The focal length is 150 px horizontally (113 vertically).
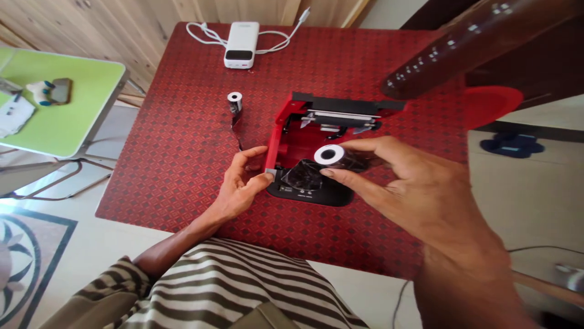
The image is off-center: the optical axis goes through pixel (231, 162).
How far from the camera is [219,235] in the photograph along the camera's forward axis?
11.85 inches

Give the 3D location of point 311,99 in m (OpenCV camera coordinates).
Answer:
(0.089, -0.094, 0.164)

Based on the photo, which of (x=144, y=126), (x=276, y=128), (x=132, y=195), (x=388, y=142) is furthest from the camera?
(x=144, y=126)

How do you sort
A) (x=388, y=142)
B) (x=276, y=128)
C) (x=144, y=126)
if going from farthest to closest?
(x=144, y=126)
(x=276, y=128)
(x=388, y=142)

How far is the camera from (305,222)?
0.286m

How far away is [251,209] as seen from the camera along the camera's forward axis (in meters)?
0.298

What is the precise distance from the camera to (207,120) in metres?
0.347

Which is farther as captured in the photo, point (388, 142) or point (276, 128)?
point (276, 128)

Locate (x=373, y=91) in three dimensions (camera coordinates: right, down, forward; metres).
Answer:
(0.328, -0.220, 0.339)

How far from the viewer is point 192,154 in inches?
13.06

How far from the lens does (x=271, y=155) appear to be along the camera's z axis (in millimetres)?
231

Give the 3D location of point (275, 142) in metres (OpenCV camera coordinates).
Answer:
(0.069, -0.044, 0.234)

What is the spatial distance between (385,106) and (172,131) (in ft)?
1.189

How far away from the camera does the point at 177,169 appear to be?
0.327 metres

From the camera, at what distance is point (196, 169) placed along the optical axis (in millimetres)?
323

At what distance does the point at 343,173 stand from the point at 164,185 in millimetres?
322

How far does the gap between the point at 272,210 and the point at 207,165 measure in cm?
18.1

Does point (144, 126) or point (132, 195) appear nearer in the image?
point (132, 195)

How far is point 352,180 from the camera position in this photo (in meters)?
0.161

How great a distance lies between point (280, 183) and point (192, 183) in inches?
7.52

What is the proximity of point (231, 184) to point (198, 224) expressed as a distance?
10.0cm

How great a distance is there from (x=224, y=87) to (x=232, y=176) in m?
0.311
